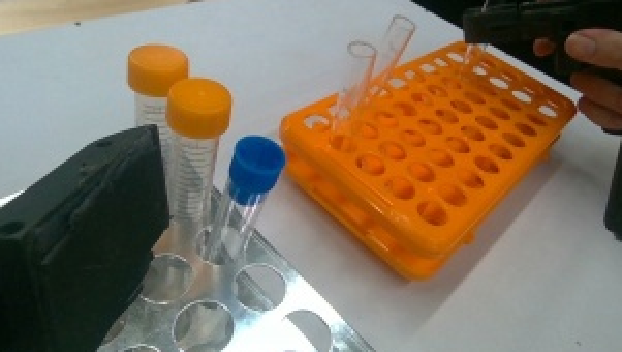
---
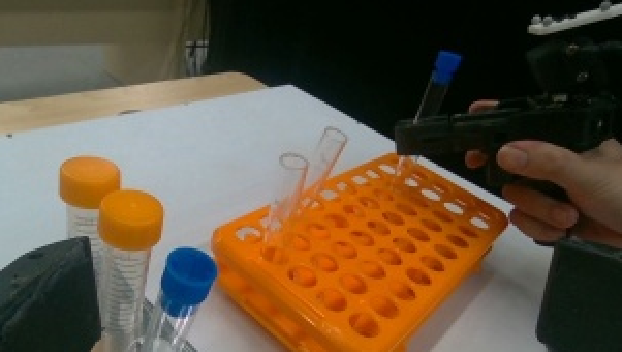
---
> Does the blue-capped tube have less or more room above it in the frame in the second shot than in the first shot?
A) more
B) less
A)
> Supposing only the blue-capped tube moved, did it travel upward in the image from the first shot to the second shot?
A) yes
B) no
B)
